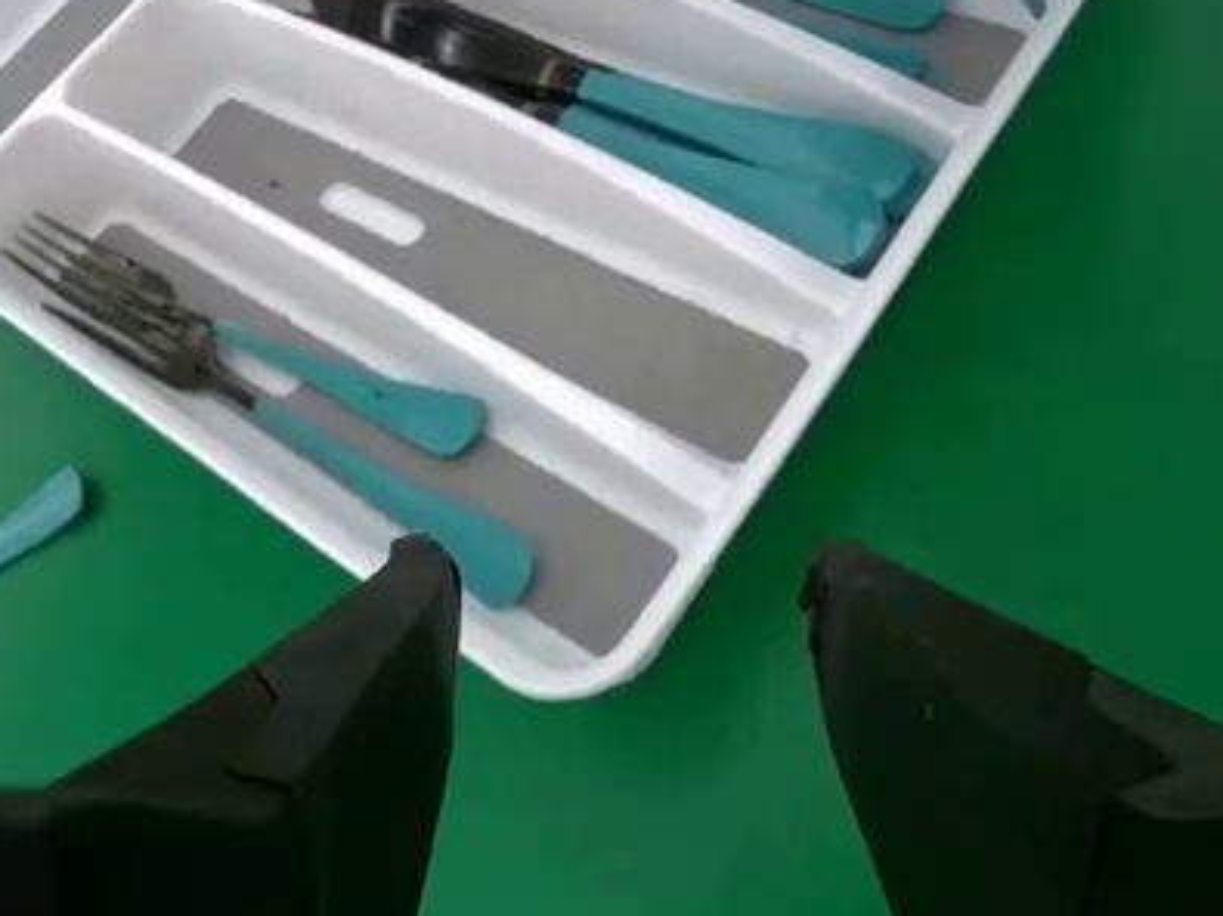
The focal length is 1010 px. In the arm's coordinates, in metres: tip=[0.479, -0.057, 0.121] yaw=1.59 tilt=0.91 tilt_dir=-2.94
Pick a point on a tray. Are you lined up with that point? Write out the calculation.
Tray: at (75, 69)
Spot straight below the gripper: (728, 799)
Gap right in the picture ≈ -0.179 m
Gap up in the picture ≈ 0.217 m
Picture right, in the arm's axes = (cos(yaw), sin(yaw)) = (cos(1.59), sin(1.59)) = (-0.019, 1.000)
Picture up, in the arm's axes = (-sin(yaw), cos(yaw)) = (-1.000, -0.019)
Move = gap right · picture right + gap up · picture up = -0.179 · (-0.019, 1.000) + 0.217 · (-1.000, -0.019) = (-0.214, -0.183) m
Goal = tip + move = (0.479, -0.057) + (-0.214, -0.183) = (0.265, -0.240) m
Distance to move = √((-0.214)² + (-0.183)²) = 0.282 m
Lined up (within 0.02 m)? 0.282 ≥ 0.02, so no
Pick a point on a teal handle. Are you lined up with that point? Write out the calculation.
Teal handle: at (487, 549)
Spot straight below the gripper: (728, 799)
Gap right in the picture ≈ -0.052 m
Gap up in the picture ≈ 0.059 m
Picture right, in the arm's axes = (cos(yaw), sin(yaw)) = (cos(1.59), sin(1.59)) = (-0.019, 1.000)
Picture up, in the arm's axes = (-sin(yaw), cos(yaw)) = (-1.000, -0.019)
Move = gap right · picture right + gap up · picture up = -0.052 · (-0.019, 1.000) + 0.059 · (-1.000, -0.019) = (-0.058, -0.053) m
Goal = tip + move = (0.479, -0.057) + (-0.058, -0.053) = (0.421, -0.110) m
Distance to move = √((-0.058)² + (-0.053)²) = 0.079 m
Lined up (within 0.02 m)? 0.079 ≥ 0.02, so no
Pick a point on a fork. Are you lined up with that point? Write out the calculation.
Fork: at (122, 317)
Spot straight below the gripper: (728, 799)
Gap right in the picture ≈ -0.162 m
Gap up in the picture ≈ 0.139 m
Picture right, in the arm's axes = (cos(yaw), sin(yaw)) = (cos(1.59), sin(1.59)) = (-0.019, 1.000)
Picture up, in the arm's axes = (-sin(yaw), cos(yaw)) = (-1.000, -0.019)
Move = gap right · picture right + gap up · picture up = -0.162 · (-0.019, 1.000) + 0.139 · (-1.000, -0.019) = (-0.136, -0.165) m
Goal = tip + move = (0.479, -0.057) + (-0.136, -0.165) = (0.343, -0.222) m
Distance to move = √((-0.136)² + (-0.165)²) = 0.214 m
Lined up (within 0.02 m)? 0.214 ≥ 0.02, so no
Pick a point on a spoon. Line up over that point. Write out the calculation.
Spoon: at (899, 1)
Spot straight below the gripper: (728, 799)
Gap right in the picture ≈ 0.071 m
Gap up in the picture ≈ 0.211 m
Picture right, in the arm's axes = (cos(yaw), sin(yaw)) = (cos(1.59), sin(1.59)) = (-0.019, 1.000)
Picture up, in the arm's axes = (-sin(yaw), cos(yaw)) = (-1.000, -0.019)
Move = gap right · picture right + gap up · picture up = 0.071 · (-0.019, 1.000) + 0.211 · (-1.000, -0.019) = (-0.212, 0.067) m
Goal = tip + move = (0.479, -0.057) + (-0.212, 0.067) = (0.267, 0.010) m
Distance to move = √((-0.212)² + 0.067²) = 0.222 m
Lined up to begin with (within 0.02 m)? 0.222 ≥ 0.02, so no
